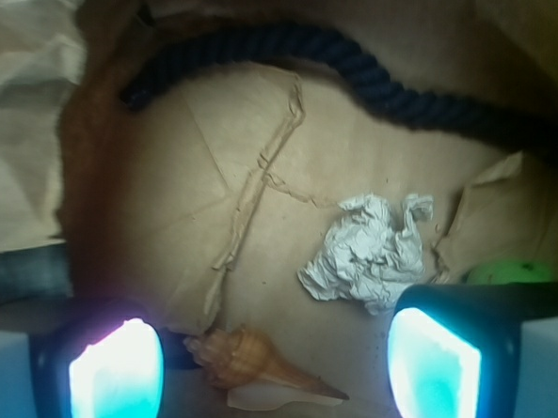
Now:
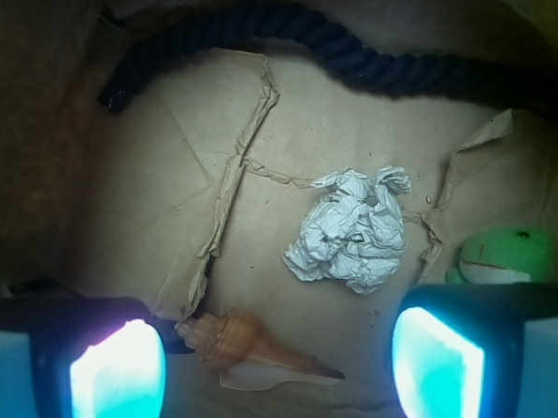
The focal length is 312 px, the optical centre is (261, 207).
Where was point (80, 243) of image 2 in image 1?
[83, 244]
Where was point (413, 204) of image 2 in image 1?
[423, 231]
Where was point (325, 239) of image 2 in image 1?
[353, 259]
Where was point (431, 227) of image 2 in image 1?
[441, 255]
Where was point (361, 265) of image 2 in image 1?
[383, 287]
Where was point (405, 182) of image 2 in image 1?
[429, 211]
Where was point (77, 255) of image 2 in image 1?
[79, 256]
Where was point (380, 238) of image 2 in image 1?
[404, 262]
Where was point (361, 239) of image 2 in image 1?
[384, 262]
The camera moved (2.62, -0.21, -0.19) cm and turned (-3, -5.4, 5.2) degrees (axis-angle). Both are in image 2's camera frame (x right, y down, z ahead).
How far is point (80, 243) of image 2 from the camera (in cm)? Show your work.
Same point in image 1: (83, 244)
Lens distortion: small
With the camera's turn undone = (83, 244) rotated by (3, 5.4, -5.2) degrees = (124, 240)
Parallax in x = 124 - 80 = 44 px
Pixels from centre = 124 - 261 = -137 px
Depth = (focal length * move right - pixels from centre * move ahead) / parallax = (312 * 2.62 - (-137) * (-0.19)) / 44 = (817.44 - 26.03) / 44 = 791.41 / 44 = 18.0 cm
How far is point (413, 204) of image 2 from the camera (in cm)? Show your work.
Same point in image 1: (423, 231)
Lens distortion: small
With the camera's turn undone = (423, 231) rotated by (3, 5.4, -5.2) degrees = (463, 199)
Parallax in x = 463 - 413 = 50 px
Pixels from centre = 463 - 261 = 202 px
Depth = (focal length * move right - pixels from centre * move ahead) / parallax = (312 * 2.62 - 202 * (-0.19)) / 50 = (817.44 - (-38.38)) / 50 = 855.82 / 50 = 17.1 cm
